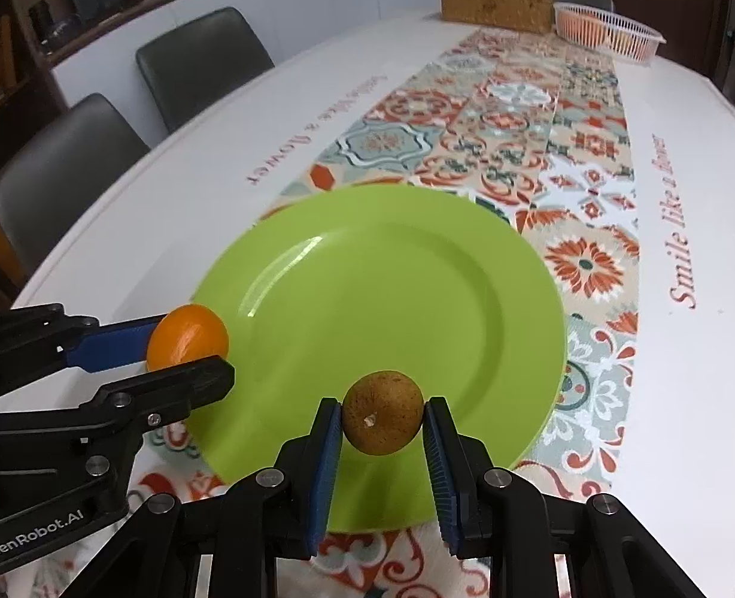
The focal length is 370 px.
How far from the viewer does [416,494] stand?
0.452ft

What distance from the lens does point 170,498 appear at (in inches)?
2.54

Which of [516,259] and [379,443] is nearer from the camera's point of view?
[379,443]

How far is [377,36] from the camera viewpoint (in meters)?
0.622

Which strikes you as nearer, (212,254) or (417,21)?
(212,254)

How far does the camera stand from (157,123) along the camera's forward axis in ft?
2.636

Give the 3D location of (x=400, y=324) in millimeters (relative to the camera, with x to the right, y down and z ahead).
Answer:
(18, 14, 203)

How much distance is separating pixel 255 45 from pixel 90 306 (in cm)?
96.7

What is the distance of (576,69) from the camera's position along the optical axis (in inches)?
17.38

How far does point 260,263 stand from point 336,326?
70mm

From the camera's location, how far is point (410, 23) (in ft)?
2.252

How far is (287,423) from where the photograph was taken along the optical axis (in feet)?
0.581

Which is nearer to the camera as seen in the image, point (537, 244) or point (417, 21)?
point (537, 244)

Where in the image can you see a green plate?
(395, 292)

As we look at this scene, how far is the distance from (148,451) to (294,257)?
15.6 centimetres

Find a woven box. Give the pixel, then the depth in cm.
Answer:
[494,7], 58.4 cm

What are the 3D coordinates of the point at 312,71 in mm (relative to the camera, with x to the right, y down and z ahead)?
(-92, -369, 514)

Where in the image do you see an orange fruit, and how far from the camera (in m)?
(187, 343), 0.129 m

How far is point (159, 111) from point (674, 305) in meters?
1.054

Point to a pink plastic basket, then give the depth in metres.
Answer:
(608,31), 0.477 metres

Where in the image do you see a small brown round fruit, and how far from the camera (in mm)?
(383, 420), 107 mm

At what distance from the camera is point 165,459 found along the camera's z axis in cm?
17.7
